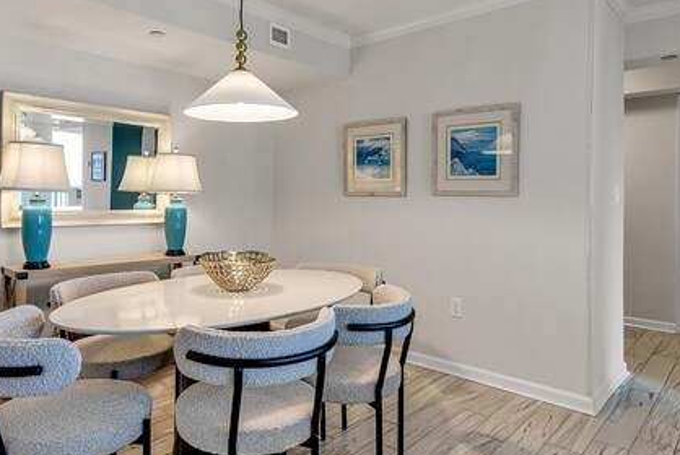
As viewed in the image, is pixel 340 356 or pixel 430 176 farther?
pixel 430 176

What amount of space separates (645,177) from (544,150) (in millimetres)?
2260

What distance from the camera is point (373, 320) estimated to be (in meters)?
1.85

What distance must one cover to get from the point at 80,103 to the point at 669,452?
378 centimetres

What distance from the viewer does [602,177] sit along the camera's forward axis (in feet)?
9.83

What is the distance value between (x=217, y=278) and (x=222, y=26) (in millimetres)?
1570

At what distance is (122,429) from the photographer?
1541mm

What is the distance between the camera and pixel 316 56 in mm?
3509

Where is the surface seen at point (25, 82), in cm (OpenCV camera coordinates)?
(-193, -89, 278)

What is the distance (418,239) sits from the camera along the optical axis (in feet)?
11.6

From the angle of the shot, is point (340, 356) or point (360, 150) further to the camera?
point (360, 150)

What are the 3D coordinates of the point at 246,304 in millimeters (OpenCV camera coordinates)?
(-383, 309, 1952)

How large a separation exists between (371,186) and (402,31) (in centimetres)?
115

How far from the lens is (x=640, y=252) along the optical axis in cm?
465

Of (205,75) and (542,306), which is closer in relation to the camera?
(542,306)

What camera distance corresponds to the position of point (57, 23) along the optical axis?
2.47 meters

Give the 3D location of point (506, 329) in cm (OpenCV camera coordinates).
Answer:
(102, 63, 318)

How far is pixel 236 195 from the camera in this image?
162 inches

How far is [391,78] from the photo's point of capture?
11.9 ft

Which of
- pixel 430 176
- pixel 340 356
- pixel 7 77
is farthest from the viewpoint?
pixel 430 176

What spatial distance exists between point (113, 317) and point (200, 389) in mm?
411

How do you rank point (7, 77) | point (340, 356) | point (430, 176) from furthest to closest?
1. point (430, 176)
2. point (7, 77)
3. point (340, 356)

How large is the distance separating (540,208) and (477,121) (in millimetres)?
679
